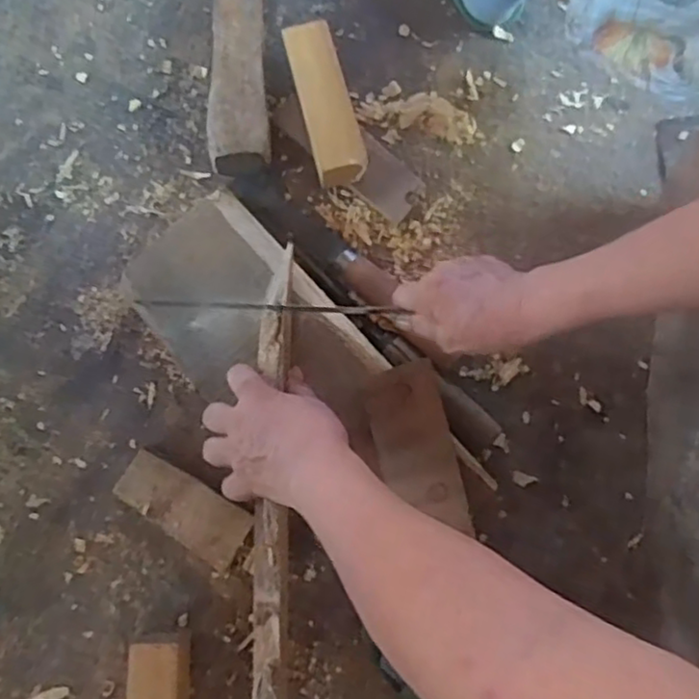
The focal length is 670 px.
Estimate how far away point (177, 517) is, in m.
0.545
